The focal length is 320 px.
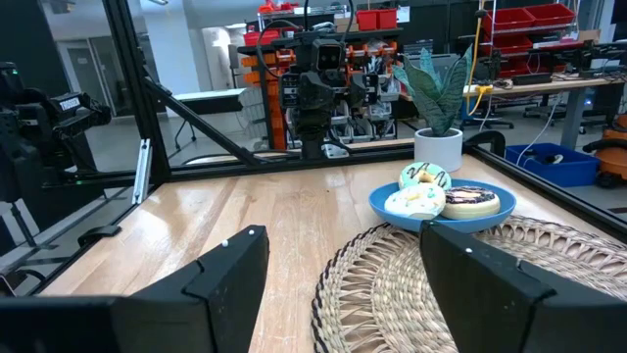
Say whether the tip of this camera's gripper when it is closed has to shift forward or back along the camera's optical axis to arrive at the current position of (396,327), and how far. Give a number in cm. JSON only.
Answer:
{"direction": "forward", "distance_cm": 17.8}

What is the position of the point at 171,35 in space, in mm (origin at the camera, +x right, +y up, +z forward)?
(-2143, 2133, 4713)

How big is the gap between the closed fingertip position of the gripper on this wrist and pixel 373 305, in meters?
0.237

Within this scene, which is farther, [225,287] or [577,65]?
[577,65]

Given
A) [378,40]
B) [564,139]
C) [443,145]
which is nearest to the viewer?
[443,145]

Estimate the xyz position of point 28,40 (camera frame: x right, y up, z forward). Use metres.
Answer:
(-2.173, 1.046, 2.393)

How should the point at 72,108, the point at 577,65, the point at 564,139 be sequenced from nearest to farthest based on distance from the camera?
1. the point at 72,108
2. the point at 564,139
3. the point at 577,65

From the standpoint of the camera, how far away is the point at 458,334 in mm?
83

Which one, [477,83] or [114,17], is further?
[477,83]

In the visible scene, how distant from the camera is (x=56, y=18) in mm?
3928

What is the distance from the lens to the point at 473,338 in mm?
77

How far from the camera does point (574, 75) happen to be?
2.528 metres

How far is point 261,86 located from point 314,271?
2.503 metres

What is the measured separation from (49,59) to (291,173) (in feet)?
9.745

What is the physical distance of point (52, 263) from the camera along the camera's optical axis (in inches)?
87.70

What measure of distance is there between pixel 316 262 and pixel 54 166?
700 mm

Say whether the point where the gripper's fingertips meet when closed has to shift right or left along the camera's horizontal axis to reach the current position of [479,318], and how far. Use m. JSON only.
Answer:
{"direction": "right", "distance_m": 0.028}

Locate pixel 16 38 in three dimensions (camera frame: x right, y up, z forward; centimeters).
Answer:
(-216.7, 101.3, 228.9)

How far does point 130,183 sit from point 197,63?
467.4 cm

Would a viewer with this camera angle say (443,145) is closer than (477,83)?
Yes

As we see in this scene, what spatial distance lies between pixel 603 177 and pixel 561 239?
2.725 metres

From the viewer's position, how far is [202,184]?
2.349ft

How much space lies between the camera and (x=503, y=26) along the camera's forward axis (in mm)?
3665

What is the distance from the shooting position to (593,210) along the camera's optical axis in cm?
43.1

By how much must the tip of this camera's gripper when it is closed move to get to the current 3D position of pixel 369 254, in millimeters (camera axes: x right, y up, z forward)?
(58, -76, 287)

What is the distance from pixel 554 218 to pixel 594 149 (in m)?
2.732

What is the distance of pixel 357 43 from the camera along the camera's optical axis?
7.151 feet
